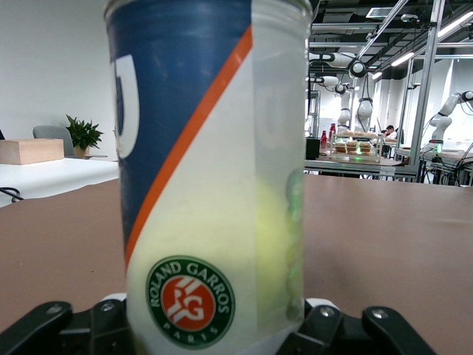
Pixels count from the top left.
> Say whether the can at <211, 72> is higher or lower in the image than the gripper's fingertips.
higher
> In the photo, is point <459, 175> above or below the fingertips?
above
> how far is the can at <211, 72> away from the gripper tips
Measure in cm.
12.6
